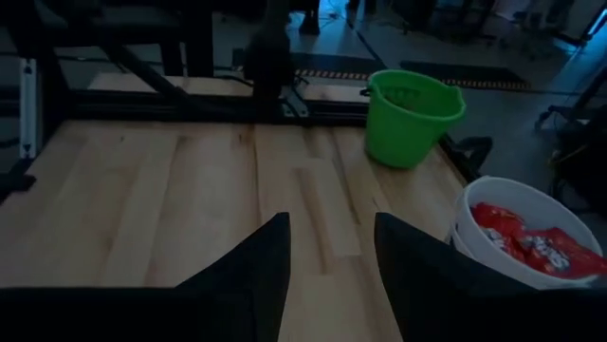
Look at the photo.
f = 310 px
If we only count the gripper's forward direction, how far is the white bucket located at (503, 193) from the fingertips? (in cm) 27.1 cm.
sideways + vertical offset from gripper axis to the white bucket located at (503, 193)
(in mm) Right: 247 mm; down: 109 mm.
